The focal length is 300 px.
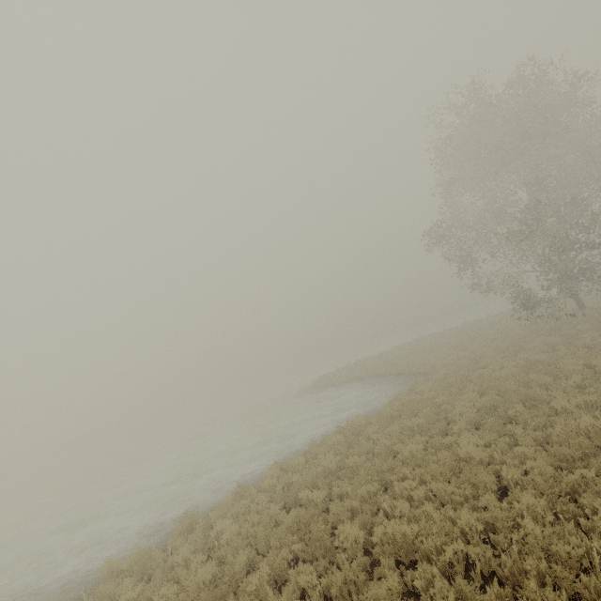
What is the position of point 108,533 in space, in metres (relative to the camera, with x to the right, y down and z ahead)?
(-7.76, 9.43, 12.15)

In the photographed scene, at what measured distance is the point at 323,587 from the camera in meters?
5.64

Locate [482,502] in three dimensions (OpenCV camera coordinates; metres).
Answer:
(3.74, 4.16, 6.18)

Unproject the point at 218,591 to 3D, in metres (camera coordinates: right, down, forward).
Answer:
(-1.66, 5.87, 6.07)

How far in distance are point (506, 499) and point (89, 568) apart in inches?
493

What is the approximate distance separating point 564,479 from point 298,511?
20.8 feet

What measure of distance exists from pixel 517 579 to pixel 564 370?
9.34m

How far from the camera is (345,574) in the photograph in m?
5.77

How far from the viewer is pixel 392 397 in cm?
1777

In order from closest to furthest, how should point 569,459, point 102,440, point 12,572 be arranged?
point 569,459 → point 12,572 → point 102,440

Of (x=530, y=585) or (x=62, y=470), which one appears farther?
(x=62, y=470)

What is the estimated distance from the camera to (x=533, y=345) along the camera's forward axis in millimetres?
16797

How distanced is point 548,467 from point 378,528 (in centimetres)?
384

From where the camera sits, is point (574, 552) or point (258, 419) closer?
point (574, 552)

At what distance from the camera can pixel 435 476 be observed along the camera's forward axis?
7648 millimetres

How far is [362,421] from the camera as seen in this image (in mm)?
13492

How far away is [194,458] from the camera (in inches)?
768

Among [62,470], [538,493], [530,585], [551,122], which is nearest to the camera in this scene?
[530,585]

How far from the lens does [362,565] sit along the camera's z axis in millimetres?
5977

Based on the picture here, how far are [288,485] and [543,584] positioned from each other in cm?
736

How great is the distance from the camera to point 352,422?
14.4 m

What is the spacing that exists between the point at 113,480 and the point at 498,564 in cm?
2413

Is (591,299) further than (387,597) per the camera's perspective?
Yes
